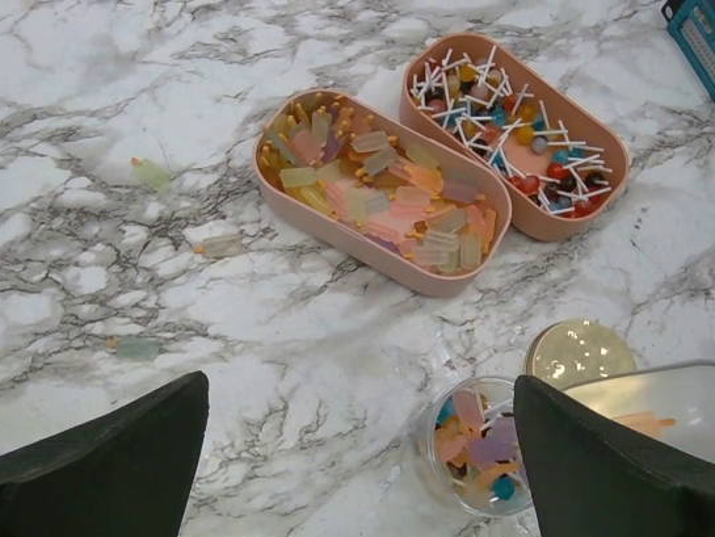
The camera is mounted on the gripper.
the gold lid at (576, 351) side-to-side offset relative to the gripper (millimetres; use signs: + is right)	151
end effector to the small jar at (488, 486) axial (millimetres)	47
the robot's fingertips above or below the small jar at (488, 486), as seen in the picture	above
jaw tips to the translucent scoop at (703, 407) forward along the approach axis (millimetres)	37
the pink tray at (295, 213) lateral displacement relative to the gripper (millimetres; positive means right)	-57
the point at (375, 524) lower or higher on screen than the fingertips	lower
